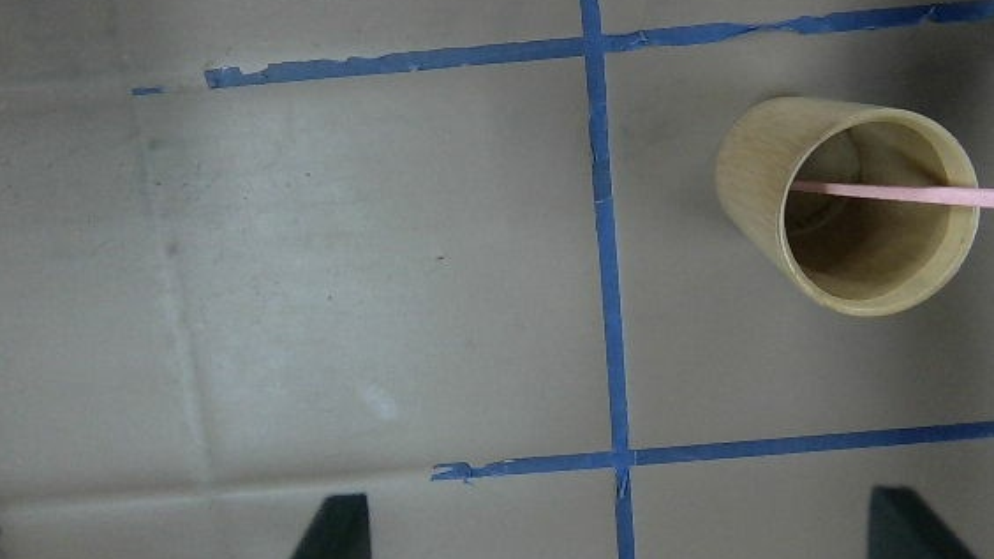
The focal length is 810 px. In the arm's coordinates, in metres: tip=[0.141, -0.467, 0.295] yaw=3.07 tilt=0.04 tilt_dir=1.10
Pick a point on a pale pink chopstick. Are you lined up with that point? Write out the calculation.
Pale pink chopstick: pixel (975, 196)
Spot straight below the gripper: (585, 248)
Gap right in the image: about 0.148 m
Gap up in the image: about 0.042 m
Image right, in the arm's axes = (cos(yaw), sin(yaw)) = (cos(3.07), sin(3.07)) = (-0.997, 0.072)
Image up, in the arm's axes = (-sin(yaw), cos(yaw)) = (-0.072, -0.997)
Move = gap right * image right + gap up * image up = 0.148 * (-0.997, 0.072) + 0.042 * (-0.072, -0.997) = (-0.151, -0.031) m
Target = tip + move = (0.141, -0.467) + (-0.151, -0.031) = (-0.010, -0.498) m
Length of the move = sqrt((-0.151)^2 + (-0.031)^2) = 0.154 m
Lined up (within 0.02 m)? 0.154 >= 0.02, so no
